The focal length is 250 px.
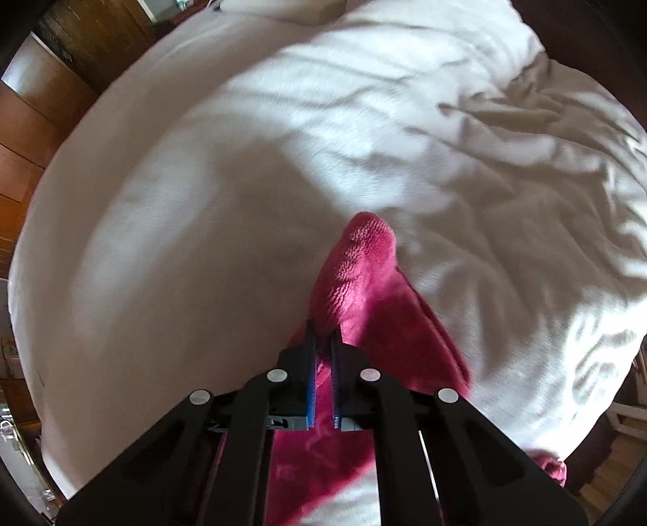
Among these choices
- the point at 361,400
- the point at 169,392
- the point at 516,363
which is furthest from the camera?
the point at 169,392

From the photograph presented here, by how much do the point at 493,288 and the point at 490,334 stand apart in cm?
3.4

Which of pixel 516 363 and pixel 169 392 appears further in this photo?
pixel 169 392

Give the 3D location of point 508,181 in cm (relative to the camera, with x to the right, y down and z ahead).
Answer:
(17.7, -8.1, 17.5)

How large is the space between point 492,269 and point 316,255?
137 mm

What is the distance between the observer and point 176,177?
0.186m

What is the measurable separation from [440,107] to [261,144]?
0.604 ft

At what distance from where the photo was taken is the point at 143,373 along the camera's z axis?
0.606 ft

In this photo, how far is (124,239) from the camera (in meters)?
0.188

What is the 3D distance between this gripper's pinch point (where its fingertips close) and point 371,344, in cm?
3.5

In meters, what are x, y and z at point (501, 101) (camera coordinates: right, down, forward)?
(0.228, -0.210, 0.198)

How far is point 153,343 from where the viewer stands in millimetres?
185

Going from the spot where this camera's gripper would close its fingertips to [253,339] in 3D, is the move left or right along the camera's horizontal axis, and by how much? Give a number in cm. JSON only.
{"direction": "left", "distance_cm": 5.3}

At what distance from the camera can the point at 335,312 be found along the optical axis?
4.38 inches

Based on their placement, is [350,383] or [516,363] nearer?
[350,383]

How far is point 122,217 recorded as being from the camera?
0.189 metres

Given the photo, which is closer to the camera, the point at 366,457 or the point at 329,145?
the point at 366,457

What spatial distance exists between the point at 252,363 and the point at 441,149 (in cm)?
24.6

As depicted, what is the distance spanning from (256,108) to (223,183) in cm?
7.8

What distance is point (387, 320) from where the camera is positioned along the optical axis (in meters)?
0.141

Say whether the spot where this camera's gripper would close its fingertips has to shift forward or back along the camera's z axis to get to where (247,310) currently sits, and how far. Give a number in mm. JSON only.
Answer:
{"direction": "forward", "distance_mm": 53}

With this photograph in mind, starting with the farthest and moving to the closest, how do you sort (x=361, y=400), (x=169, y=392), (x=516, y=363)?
1. (x=169, y=392)
2. (x=516, y=363)
3. (x=361, y=400)

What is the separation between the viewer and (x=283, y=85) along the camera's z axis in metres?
0.187

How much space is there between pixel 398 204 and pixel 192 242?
0.555ft

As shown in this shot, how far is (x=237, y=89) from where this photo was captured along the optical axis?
0.188 meters

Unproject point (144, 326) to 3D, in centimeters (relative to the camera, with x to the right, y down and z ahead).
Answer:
(-16.6, 5.6, 18.6)

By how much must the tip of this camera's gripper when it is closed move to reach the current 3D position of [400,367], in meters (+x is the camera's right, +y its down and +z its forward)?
(0.046, 0.023, 0.006)
